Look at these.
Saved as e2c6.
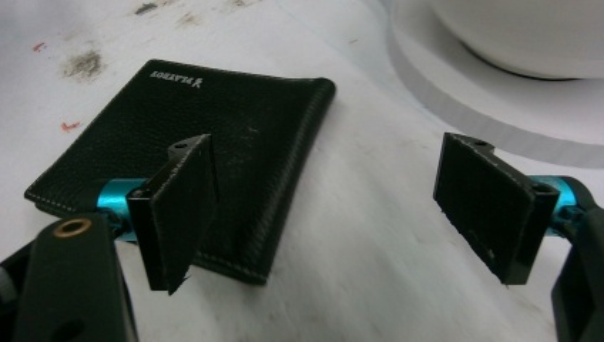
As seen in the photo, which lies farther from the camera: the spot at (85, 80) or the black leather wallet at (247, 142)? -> the spot at (85, 80)
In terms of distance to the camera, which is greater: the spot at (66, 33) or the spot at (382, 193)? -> Farther: the spot at (66, 33)
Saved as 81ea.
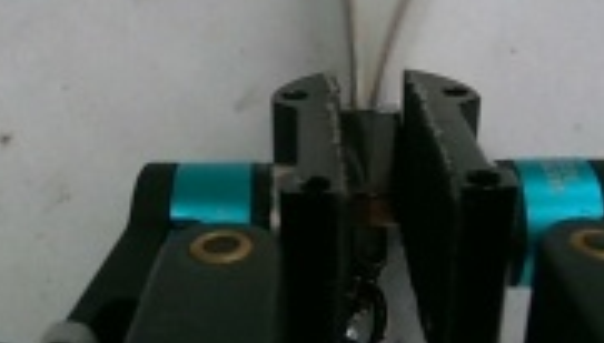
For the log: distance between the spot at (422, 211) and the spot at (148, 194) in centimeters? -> The distance is about 3.3 cm.
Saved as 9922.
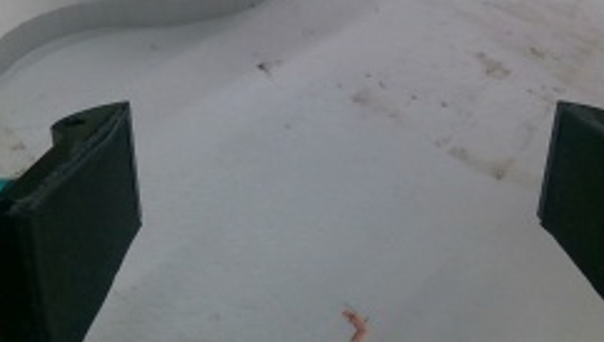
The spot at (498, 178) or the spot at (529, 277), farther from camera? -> I'd go with the spot at (498, 178).
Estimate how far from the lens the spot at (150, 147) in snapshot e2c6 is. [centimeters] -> It's 14.0 cm away.
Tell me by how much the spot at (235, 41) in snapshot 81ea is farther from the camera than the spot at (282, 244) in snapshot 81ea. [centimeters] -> by 3.7 cm
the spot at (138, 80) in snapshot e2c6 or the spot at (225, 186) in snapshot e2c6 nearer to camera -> The spot at (225, 186) in snapshot e2c6 is the nearer one.
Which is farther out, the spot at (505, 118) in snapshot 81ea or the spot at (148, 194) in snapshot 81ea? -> Looks like the spot at (505, 118) in snapshot 81ea.
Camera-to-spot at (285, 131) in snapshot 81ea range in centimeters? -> 9.7 cm or so.
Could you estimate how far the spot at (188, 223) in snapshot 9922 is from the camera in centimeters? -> 20.1 cm from the camera.
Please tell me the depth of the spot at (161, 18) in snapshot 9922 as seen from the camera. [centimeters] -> About 28.6 cm.
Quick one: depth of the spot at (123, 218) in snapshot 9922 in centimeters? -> About 9.4 cm from the camera.
